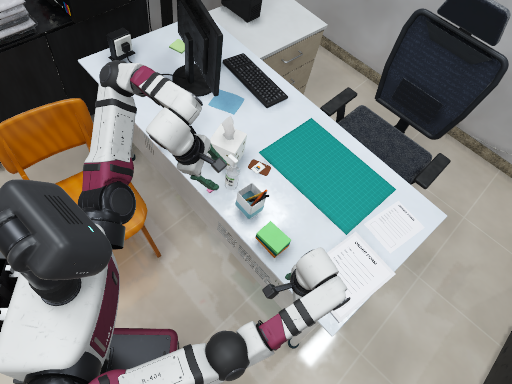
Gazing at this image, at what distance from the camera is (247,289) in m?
2.12

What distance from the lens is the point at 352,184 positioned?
164.4 cm

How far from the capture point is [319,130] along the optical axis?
1.78m

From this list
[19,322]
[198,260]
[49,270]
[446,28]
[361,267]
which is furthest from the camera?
[198,260]

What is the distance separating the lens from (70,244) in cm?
51.4

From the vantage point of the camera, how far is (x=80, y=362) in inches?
26.18

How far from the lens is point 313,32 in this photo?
7.344 ft

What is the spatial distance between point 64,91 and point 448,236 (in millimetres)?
2456

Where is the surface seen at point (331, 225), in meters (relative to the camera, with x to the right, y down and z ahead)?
(0.293, 0.130, 1.526)

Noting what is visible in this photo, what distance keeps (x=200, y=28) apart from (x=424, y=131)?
127.8 cm

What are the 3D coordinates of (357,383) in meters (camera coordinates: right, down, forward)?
(0.500, 0.943, 1.937)

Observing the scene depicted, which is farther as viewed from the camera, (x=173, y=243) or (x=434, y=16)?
(x=173, y=243)

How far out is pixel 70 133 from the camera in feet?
5.85

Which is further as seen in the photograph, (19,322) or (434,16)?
(434,16)

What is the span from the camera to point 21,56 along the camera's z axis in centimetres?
189.3

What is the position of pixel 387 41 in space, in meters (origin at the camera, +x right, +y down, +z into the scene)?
(0.976, -1.117, 2.920)

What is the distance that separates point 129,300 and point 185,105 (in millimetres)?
1526

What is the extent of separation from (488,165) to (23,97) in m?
3.03

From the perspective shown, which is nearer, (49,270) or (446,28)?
(49,270)

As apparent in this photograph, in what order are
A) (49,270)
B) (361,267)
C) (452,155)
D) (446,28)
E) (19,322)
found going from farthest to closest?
(452,155)
(446,28)
(361,267)
(19,322)
(49,270)

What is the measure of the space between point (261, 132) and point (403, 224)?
0.71 metres

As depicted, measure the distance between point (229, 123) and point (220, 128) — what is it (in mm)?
105

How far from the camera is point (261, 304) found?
208.3 centimetres
